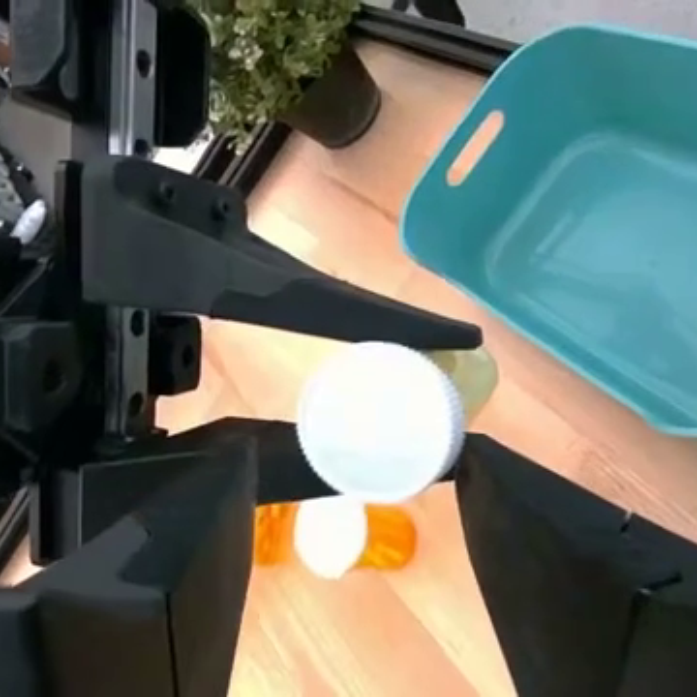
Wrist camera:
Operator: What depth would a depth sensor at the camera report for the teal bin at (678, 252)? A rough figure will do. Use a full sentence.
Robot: The camera's distance to the teal bin at (678, 252) comes out to 0.32 m.
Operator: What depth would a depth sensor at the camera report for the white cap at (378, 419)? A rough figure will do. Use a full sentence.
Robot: The camera's distance to the white cap at (378, 419) comes out to 0.10 m.
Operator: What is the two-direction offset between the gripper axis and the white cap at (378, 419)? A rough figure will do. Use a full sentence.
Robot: To aim the arm at the white cap at (378, 419), jog it 0.00 m right and 0.01 m up.
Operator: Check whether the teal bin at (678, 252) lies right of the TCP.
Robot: yes
